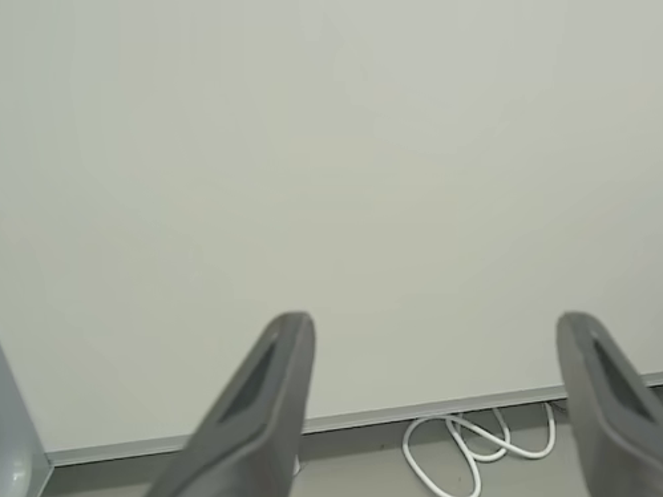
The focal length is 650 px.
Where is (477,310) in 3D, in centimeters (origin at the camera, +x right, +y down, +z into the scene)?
(16.2, 6.9, 71.4)

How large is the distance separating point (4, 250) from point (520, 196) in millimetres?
502

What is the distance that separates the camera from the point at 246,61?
1.977 feet

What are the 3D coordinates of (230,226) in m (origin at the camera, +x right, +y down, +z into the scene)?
(-0.096, -0.021, 0.667)

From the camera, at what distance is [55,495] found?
32.50 inches

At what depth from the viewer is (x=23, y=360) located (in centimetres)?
72.6

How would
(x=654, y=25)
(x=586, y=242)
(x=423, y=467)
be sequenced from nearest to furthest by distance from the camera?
(x=654, y=25) < (x=586, y=242) < (x=423, y=467)

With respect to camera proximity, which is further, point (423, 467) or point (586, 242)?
point (423, 467)

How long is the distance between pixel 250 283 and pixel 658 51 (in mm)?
469

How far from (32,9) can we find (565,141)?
484mm

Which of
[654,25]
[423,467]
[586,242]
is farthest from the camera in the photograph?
[423,467]

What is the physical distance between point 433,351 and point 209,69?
1.226 feet

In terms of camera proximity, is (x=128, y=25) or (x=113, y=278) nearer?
(x=128, y=25)

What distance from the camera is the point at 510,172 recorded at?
647 mm

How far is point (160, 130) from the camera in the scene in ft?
2.060

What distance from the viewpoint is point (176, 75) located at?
60.8 centimetres

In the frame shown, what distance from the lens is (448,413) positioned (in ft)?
2.570

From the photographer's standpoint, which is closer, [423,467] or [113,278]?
[113,278]

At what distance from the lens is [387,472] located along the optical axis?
0.782m

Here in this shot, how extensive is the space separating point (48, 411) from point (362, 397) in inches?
13.25

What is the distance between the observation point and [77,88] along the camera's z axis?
0.612m

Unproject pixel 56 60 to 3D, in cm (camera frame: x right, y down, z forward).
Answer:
(-22.8, -15.8, 60.3)

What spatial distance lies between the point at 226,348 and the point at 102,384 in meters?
0.137
